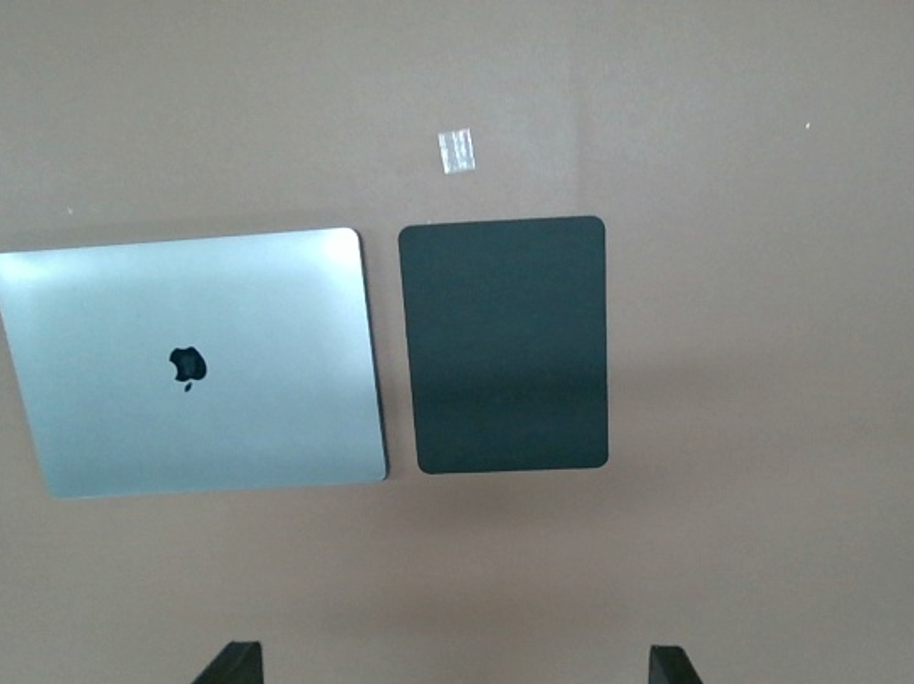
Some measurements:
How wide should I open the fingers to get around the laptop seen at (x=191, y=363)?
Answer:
21.0 centimeters
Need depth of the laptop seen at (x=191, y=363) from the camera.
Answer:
54.0 centimeters
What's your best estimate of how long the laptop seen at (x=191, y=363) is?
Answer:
30.6 centimeters
